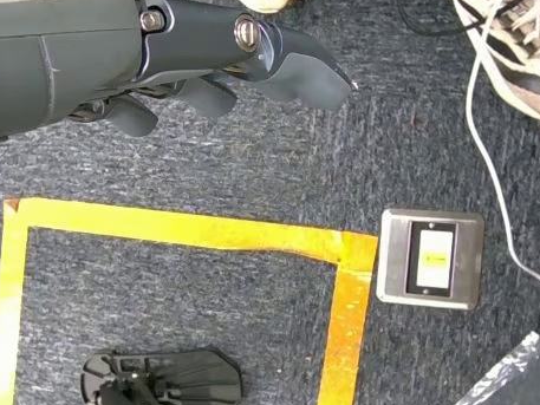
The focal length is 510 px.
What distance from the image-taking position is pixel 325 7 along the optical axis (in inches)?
24.89

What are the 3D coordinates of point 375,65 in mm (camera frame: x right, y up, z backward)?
(120, 161, -625)

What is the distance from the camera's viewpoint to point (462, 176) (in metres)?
0.614

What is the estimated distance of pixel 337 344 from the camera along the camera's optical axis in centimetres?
63.0

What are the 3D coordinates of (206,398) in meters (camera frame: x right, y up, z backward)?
(-0.082, -0.250, -0.637)

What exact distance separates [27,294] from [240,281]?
309 millimetres

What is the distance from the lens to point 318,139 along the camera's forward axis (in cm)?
63.3

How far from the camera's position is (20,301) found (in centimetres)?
68.4

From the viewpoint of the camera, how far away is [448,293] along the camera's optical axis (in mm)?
613

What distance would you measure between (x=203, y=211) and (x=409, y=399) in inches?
13.18

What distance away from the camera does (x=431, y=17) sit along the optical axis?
0.618 meters

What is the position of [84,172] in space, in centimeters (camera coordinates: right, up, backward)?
(-25.3, 4.1, -67.0)

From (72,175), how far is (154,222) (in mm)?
135

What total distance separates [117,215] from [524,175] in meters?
0.488

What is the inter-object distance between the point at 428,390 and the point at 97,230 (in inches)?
18.05

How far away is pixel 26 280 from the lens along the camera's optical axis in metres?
0.682

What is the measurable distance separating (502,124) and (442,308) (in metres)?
0.218

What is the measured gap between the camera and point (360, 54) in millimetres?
627
